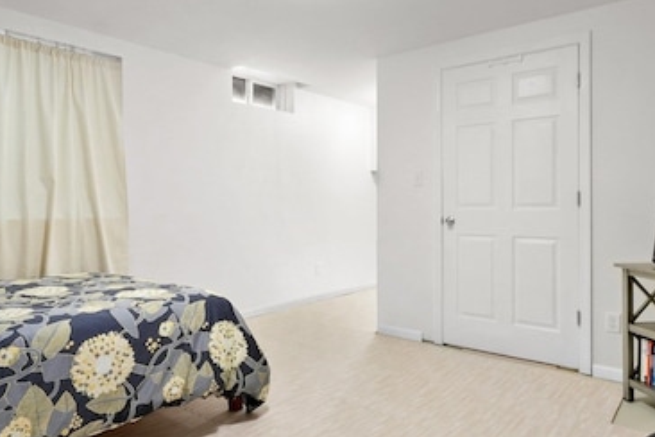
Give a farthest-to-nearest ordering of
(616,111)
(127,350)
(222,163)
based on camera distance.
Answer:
(222,163)
(616,111)
(127,350)

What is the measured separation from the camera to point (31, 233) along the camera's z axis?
10.4ft

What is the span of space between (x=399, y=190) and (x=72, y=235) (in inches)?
98.8

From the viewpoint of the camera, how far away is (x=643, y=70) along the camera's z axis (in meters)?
2.96

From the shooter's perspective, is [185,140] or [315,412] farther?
[185,140]

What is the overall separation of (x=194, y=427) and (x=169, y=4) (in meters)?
2.47

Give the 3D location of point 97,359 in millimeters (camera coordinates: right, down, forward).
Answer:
(-948, 574, 1998)

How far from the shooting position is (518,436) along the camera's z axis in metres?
2.35

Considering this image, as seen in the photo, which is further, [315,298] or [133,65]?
[315,298]

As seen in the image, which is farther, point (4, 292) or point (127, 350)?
point (4, 292)

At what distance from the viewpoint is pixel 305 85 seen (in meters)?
5.11

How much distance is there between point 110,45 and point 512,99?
297cm

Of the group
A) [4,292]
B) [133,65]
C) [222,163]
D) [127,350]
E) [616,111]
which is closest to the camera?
[127,350]

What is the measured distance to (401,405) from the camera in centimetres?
269

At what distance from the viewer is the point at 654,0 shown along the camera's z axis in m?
2.90

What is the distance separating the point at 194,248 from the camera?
4169 mm

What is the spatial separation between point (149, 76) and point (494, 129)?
2.69 meters

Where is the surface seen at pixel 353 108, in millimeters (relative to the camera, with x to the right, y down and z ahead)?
(312, -1367, 5988)

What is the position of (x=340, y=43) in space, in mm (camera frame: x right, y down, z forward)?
(100, -1370, 3780)

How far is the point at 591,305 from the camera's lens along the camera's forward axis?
317 cm

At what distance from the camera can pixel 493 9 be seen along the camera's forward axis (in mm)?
3139

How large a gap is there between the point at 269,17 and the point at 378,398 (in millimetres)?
2490

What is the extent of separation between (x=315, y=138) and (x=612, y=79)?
9.96 ft
